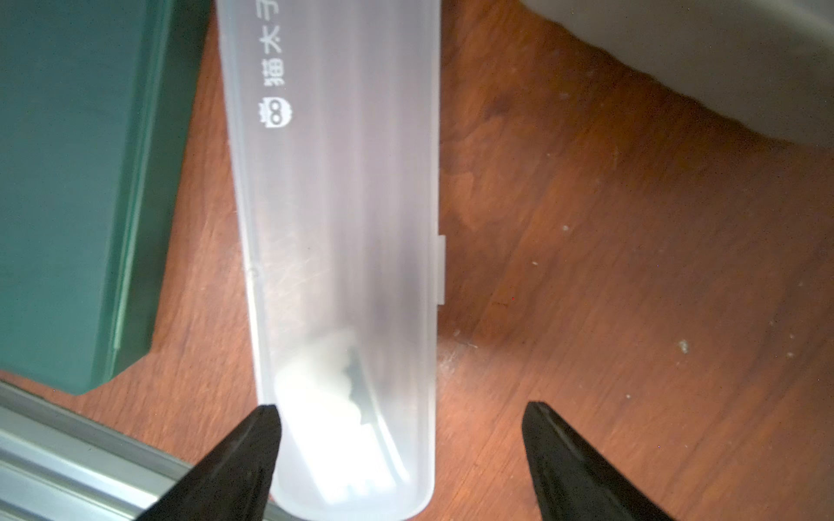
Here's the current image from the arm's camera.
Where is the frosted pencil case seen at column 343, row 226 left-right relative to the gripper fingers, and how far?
left 2.7 cm

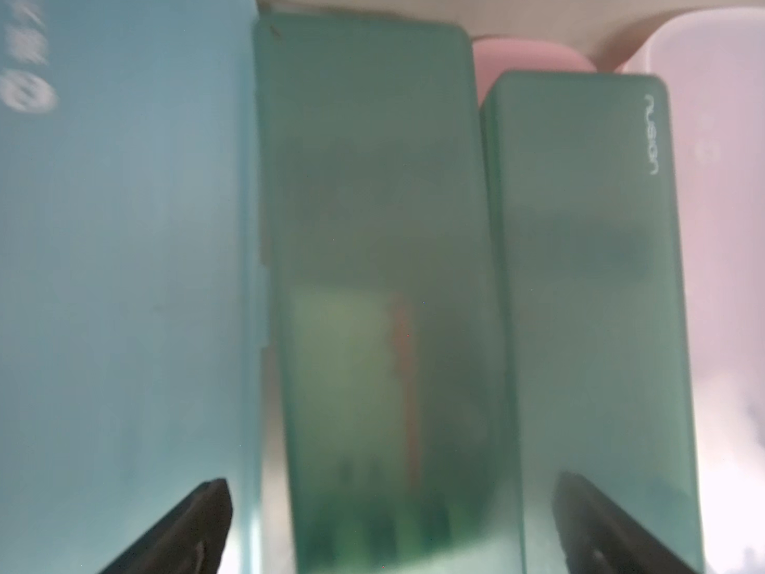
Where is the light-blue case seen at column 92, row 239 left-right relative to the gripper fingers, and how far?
left 10.0 cm

